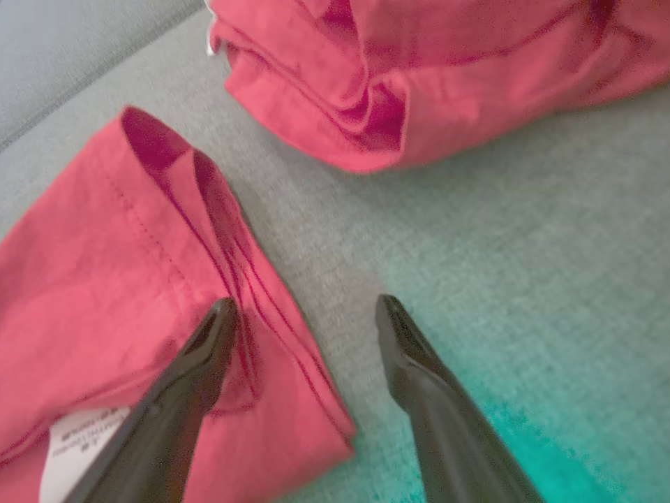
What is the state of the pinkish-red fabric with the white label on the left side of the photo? Folded over
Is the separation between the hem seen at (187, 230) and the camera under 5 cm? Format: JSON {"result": false}
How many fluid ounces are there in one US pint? One US pint contains 16 US fluid ounces.
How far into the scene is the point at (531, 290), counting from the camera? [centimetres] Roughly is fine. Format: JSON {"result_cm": 10}
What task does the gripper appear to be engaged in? Handling pinkish-red fabric items
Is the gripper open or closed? Open
